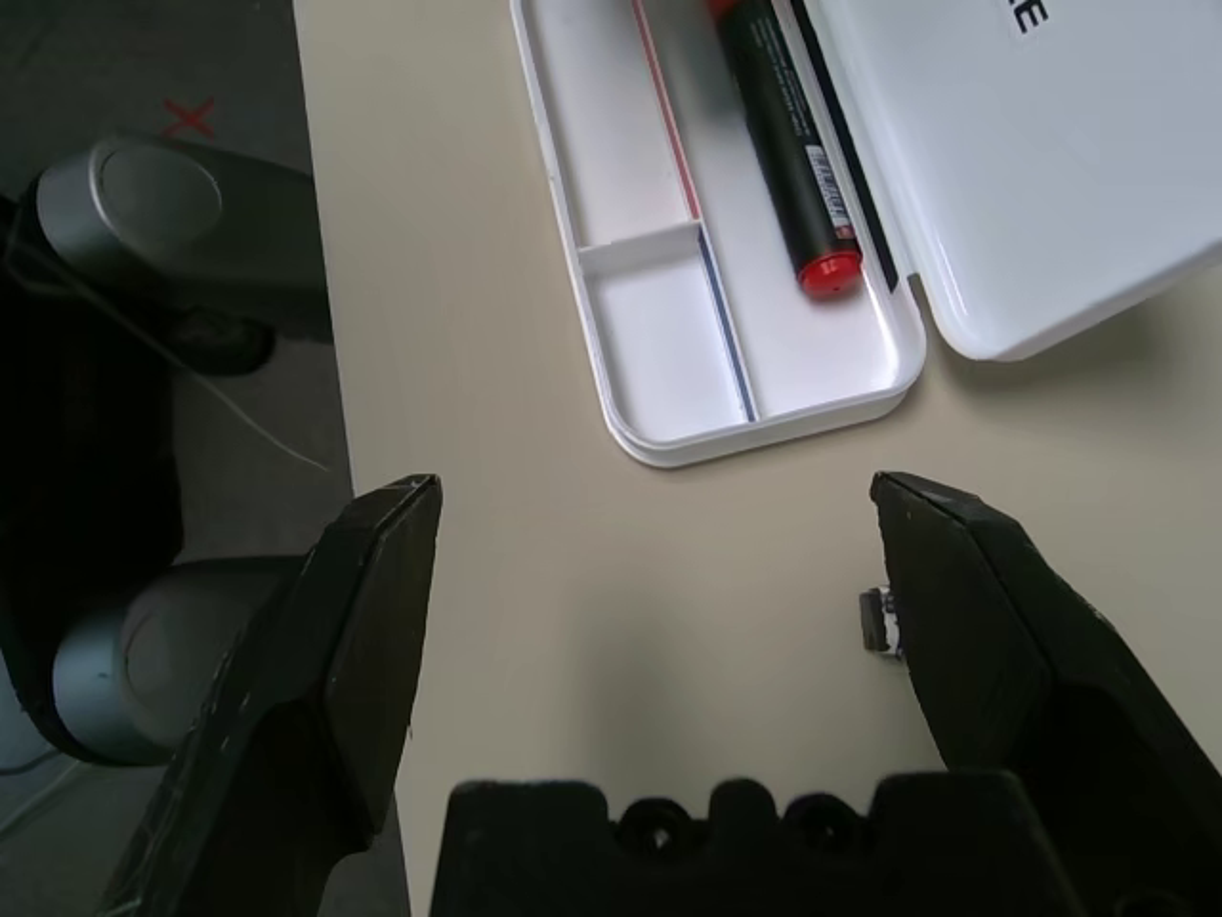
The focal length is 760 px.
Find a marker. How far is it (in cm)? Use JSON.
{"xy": [808, 201], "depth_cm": 20.6}
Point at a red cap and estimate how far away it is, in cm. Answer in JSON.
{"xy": [829, 276], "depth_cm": 20.4}
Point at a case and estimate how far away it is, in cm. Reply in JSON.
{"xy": [1024, 148], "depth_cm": 17.7}
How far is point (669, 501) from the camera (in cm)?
20.5
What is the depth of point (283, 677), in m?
0.075
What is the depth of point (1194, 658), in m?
0.181
